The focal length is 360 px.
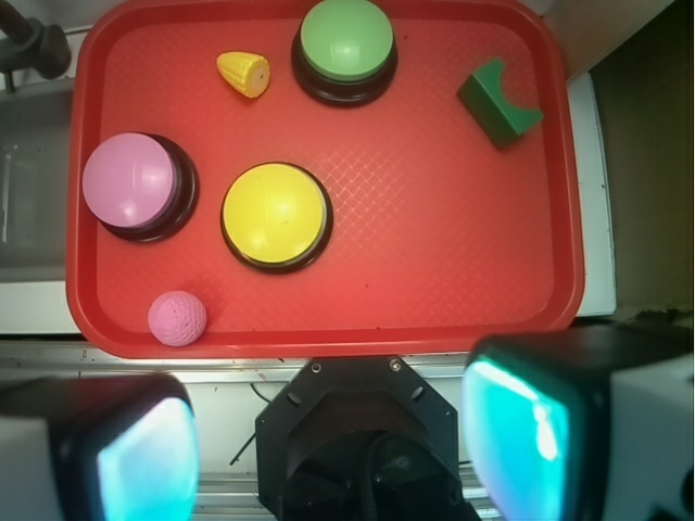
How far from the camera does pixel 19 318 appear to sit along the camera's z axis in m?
0.281

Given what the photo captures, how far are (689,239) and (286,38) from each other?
35.3 cm

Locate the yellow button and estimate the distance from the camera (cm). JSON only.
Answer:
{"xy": [275, 214], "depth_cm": 25.4}

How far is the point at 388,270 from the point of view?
0.294m

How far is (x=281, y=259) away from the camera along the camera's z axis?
25.8 centimetres

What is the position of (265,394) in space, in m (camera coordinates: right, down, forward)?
(-0.052, 0.103, 0.285)

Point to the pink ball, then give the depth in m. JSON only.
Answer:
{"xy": [177, 318], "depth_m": 0.249}

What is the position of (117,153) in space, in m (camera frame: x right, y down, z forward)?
(-0.155, -0.082, 0.253)

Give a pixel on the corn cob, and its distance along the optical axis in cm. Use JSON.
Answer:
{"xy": [244, 74], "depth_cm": 26.8}

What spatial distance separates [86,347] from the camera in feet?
0.925

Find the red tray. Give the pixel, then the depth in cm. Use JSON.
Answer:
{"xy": [436, 294], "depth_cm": 29.4}

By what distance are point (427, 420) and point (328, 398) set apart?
0.078 m

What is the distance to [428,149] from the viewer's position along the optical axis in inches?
11.83

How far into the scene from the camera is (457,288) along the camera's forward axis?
29.5cm

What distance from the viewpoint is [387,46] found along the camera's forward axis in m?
0.267

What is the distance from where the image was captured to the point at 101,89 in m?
0.291

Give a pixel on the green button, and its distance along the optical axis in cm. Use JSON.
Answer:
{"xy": [348, 39], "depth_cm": 26.3}

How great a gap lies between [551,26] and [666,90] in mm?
119

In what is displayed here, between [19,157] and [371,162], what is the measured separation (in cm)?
30.8
